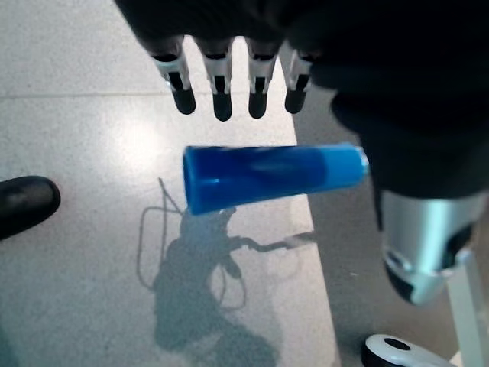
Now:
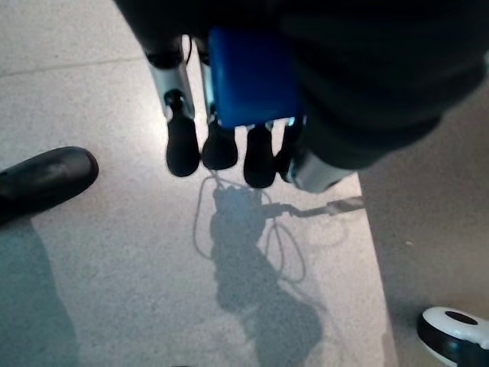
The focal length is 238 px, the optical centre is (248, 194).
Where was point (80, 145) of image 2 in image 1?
[44, 175]
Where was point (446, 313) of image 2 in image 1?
[385, 340]
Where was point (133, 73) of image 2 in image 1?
[107, 109]
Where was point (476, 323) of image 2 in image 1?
[409, 348]
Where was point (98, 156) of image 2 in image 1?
[62, 186]
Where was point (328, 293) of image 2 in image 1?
[284, 324]
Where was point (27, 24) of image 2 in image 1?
[1, 52]
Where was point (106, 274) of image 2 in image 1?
[57, 309]
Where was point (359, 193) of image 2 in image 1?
[311, 228]
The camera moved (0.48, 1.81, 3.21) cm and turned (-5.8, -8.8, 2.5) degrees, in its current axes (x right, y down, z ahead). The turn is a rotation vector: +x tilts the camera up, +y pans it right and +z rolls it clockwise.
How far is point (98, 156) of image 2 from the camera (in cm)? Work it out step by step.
In image 1: (62, 186)
Lens distortion: small
Without the rotation = (62, 186) rotated by (5.8, 8.8, -2.5) degrees = (113, 170)
Shift in x = 113 - 98 = 15 px
Pixels from centre = 113 - 248 = -135 px
Depth = (focal length * move right - pixels from centre * move ahead) / shift = (238 * 0.48 - (-135) * 3.21) / 15 = (114.24 - (-433.35)) / 15 = 547.59 / 15 = 36.5 cm
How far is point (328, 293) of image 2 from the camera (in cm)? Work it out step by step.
In image 1: (284, 324)
Lens distortion: small
Without the rotation = (284, 324) rotated by (5.8, 8.8, -2.5) degrees = (325, 296)
Shift in x = 325 - 328 = -3 px, too small to triangulate
Estimated depth: about 41.3 cm
